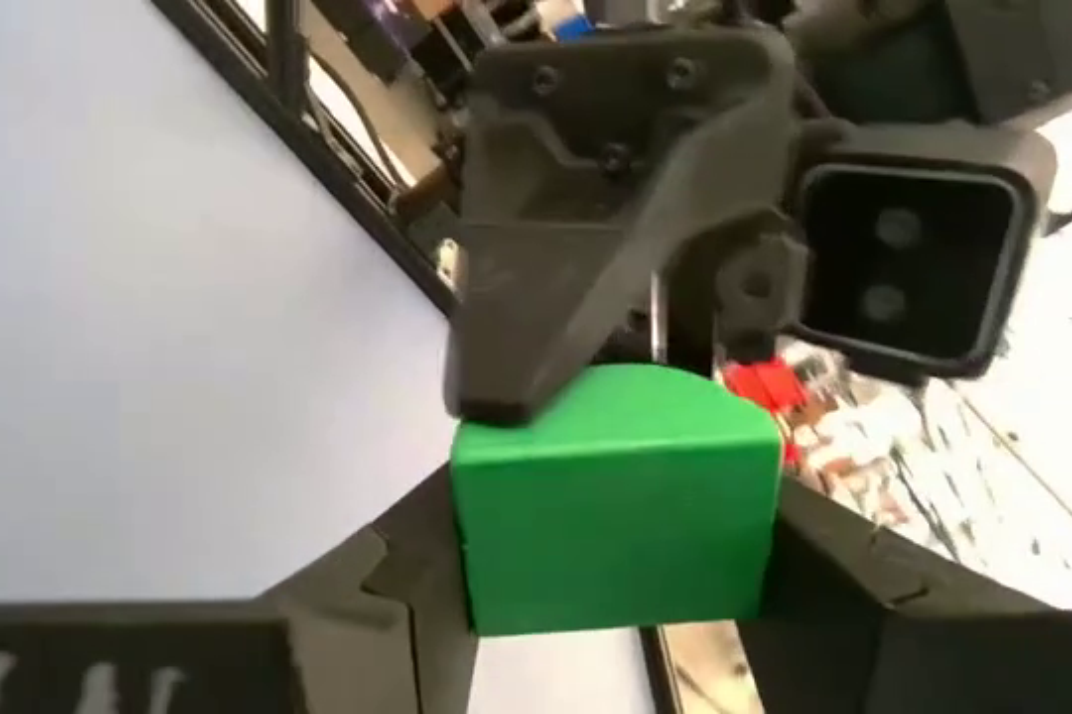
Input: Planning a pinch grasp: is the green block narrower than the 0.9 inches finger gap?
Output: no
